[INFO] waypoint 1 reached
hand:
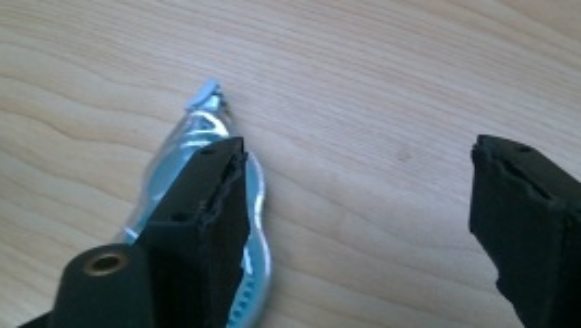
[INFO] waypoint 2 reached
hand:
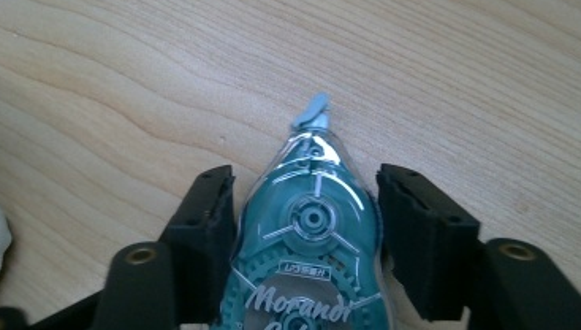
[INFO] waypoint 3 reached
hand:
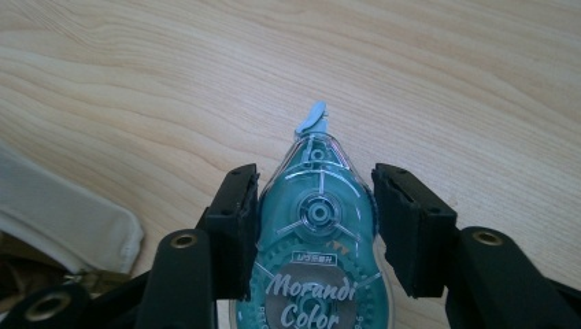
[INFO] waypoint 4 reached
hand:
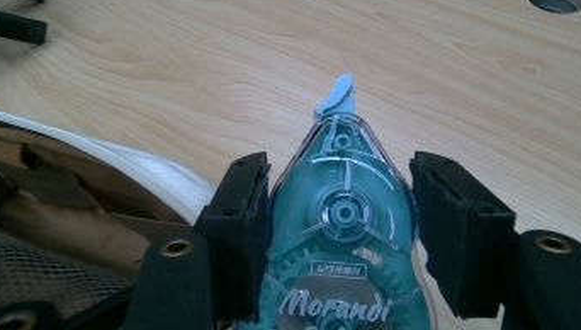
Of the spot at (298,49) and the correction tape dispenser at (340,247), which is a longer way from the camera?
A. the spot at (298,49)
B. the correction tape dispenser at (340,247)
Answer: A
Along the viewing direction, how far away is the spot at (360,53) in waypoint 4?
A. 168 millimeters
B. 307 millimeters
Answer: B
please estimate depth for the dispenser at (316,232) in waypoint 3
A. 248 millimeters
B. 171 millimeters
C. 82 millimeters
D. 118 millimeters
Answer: C
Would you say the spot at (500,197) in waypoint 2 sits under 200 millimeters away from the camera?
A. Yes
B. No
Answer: A
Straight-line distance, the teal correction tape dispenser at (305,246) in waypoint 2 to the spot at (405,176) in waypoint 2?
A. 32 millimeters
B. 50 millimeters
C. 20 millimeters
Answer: A
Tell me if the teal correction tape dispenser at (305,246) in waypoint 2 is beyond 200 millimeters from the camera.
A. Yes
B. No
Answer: B
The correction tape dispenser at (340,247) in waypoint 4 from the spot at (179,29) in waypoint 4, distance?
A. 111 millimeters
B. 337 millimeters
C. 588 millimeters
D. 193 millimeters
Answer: B
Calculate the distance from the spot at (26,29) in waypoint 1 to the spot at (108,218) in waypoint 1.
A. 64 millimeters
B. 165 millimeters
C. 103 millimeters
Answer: C
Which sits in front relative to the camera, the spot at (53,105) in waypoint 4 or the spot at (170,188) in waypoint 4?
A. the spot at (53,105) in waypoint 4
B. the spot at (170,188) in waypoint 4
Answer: B
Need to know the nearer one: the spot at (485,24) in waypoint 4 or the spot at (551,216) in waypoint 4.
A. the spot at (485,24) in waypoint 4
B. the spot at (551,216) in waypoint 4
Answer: B
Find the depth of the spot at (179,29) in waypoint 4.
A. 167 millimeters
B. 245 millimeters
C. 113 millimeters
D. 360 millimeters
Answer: D
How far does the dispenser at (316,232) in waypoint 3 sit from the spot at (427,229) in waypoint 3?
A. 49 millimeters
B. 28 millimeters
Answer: B
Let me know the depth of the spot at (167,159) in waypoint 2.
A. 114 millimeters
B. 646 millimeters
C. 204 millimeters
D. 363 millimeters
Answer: A
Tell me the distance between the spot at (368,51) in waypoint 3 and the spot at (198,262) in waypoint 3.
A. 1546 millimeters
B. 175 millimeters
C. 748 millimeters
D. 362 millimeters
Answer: B
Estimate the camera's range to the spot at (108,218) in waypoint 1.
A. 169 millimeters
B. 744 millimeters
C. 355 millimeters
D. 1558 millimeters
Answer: A
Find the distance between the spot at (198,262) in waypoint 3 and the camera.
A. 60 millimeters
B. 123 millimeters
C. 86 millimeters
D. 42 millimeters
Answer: A
